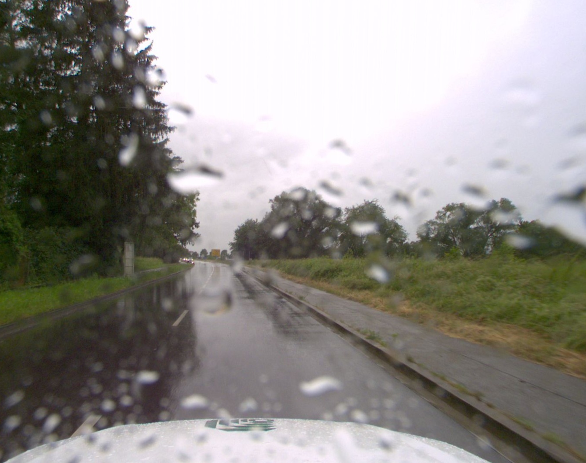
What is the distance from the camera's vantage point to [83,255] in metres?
24.7

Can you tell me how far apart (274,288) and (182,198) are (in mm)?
22415

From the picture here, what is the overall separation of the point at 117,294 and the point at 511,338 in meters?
15.8

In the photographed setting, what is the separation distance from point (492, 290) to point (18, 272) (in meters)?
18.6

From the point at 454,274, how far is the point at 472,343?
6.97 meters

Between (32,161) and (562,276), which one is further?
(32,161)

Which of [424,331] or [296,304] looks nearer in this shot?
[424,331]

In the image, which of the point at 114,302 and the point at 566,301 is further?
the point at 114,302

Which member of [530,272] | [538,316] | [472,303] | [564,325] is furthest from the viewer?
[530,272]

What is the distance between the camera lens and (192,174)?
144 ft

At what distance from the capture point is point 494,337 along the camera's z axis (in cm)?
750

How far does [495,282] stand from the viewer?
453 inches

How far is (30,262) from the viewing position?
18.7 meters

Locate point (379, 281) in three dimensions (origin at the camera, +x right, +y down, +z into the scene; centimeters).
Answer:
(328, 200, 1742)

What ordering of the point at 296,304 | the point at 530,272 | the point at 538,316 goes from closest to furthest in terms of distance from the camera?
the point at 538,316 < the point at 530,272 < the point at 296,304

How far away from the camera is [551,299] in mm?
8342

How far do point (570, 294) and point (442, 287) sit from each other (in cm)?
386

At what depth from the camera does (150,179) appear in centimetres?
3025

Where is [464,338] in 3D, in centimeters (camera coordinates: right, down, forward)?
(295, 188, 791)

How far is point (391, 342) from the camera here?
7.11m

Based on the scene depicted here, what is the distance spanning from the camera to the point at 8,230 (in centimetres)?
1566

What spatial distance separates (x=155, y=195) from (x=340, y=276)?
13.9m

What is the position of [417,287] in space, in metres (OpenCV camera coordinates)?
(3.75, 1.74, 13.78)
